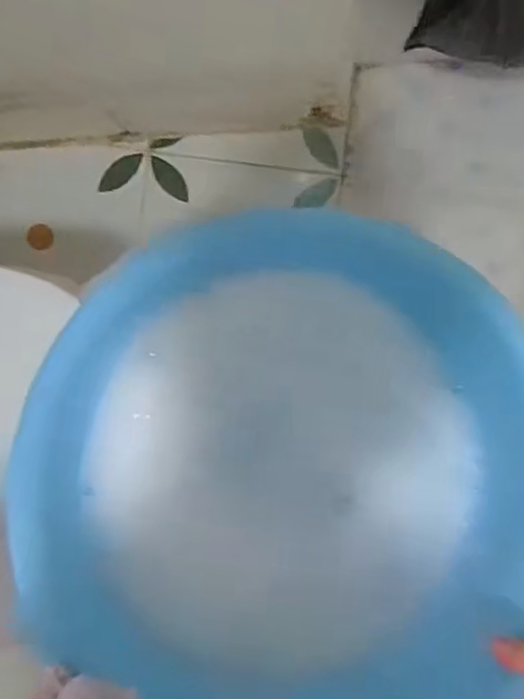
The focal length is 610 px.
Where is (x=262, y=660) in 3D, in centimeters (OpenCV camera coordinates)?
(0.1, 22.6, 43.9)

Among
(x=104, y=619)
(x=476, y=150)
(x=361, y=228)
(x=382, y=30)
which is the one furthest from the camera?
(x=476, y=150)

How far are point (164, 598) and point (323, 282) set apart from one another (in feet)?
0.841

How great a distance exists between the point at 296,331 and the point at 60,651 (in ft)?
0.877

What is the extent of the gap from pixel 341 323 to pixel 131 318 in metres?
0.156

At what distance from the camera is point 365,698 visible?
16.57 inches

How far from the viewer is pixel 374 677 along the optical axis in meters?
0.427

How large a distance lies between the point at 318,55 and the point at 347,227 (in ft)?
1.540

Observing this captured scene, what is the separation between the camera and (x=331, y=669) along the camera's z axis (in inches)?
17.17

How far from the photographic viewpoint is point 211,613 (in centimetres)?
44.4

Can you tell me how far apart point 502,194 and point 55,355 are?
0.826m

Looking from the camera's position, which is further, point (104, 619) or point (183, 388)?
point (183, 388)

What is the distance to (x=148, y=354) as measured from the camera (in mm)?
445

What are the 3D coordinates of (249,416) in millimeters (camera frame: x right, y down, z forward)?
(-9, 52, 474)

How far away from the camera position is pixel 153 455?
0.449 meters

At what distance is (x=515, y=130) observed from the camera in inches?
37.08

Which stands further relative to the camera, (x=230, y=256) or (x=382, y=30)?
(x=382, y=30)

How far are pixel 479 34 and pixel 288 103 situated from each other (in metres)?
0.288

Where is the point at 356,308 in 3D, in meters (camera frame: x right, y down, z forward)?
(0.074, -0.031, 0.468)

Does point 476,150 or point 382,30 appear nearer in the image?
point 382,30

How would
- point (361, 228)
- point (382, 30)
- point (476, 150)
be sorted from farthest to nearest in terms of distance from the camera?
point (476, 150), point (382, 30), point (361, 228)

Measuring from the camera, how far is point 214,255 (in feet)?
1.476

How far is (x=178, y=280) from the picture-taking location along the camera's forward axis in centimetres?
44.5
